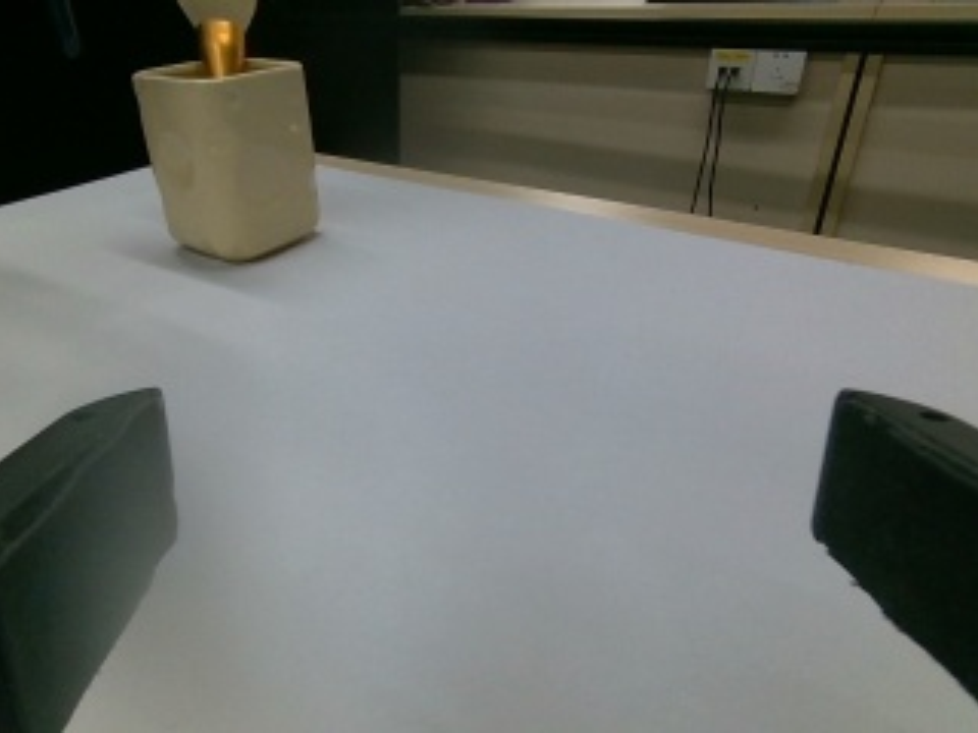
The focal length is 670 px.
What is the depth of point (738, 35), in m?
0.98
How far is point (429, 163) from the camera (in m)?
1.78
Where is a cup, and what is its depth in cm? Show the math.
Position in the image: (230, 157)
Edges: (218, 82), (247, 257)
Span in the image = √((247 − 218)² + (257 − 82)²) = 177 px
Physical span ≈ 10.0 cm
Depth = focal length × physical span ÷ span in the image = 670 × 10.0 ÷ 177 = 37.9 cm
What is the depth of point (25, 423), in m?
0.27
